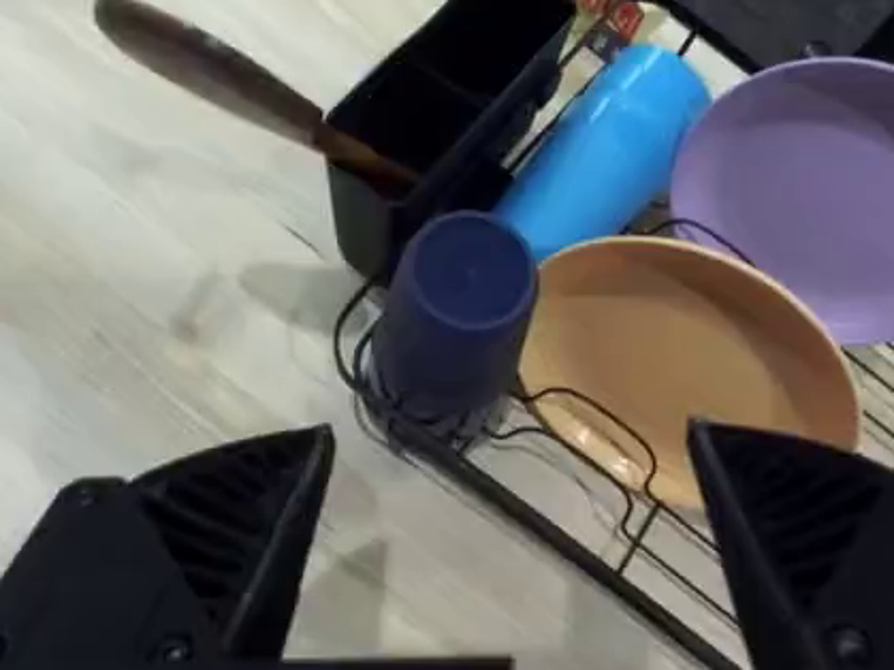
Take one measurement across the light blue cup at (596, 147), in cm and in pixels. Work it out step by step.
Physical size ≈ 6.5 cm
Opposite edges: (564, 118), (651, 197)
Size in the image = √((651 - 564)² + (197 - 118)²) = 118 px
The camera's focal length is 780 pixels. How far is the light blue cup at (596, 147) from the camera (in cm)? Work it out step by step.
Depth = focal length × physical size / size in the image = 780 × 6.5 / 118 = 43.0 cm
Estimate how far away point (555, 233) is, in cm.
41.5
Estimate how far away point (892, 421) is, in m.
0.517
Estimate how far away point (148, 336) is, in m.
0.424
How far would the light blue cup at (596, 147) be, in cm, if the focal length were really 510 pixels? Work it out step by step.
Depth = focal length × physical size / size in the image = 510 × 6.5 / 118 = 28.1 cm
